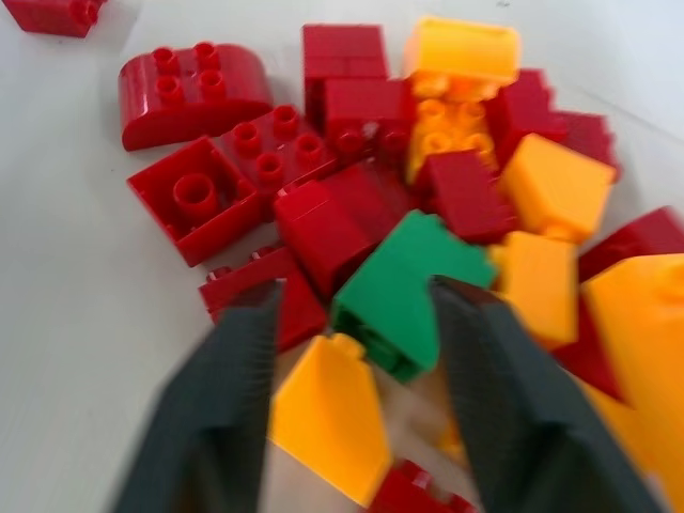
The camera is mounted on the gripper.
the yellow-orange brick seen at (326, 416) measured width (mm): 30
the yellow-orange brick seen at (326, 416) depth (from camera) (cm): 10.5
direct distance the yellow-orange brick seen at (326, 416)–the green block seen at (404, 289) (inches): 1.5
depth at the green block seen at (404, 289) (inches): 4.6
